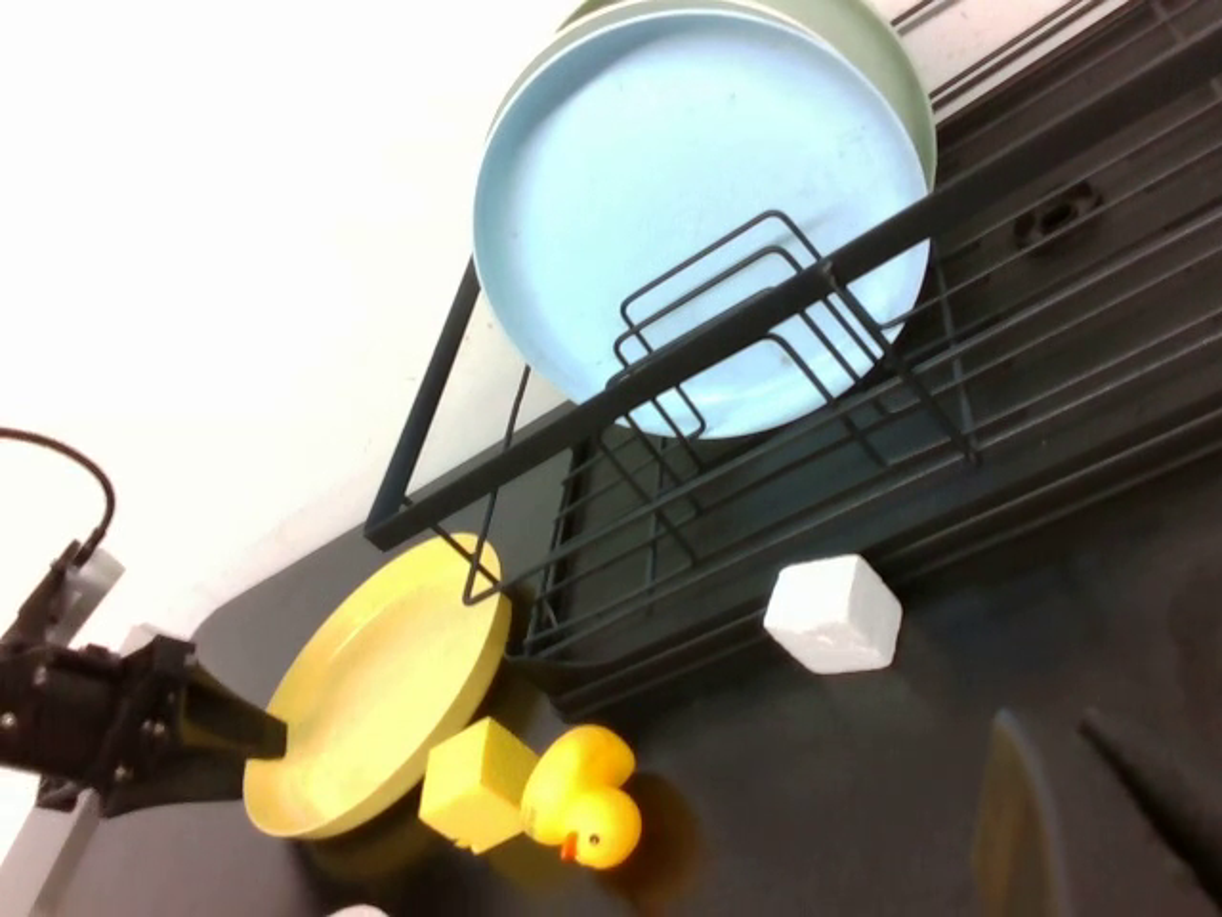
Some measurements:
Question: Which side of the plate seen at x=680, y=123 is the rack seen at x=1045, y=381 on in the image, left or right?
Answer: right

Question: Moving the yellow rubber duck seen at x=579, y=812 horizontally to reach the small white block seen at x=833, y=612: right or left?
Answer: right

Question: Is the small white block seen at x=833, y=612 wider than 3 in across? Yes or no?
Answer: no

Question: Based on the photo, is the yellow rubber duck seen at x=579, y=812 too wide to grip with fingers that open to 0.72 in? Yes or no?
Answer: yes

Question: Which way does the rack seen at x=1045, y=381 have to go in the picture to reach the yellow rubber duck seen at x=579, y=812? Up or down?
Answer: down

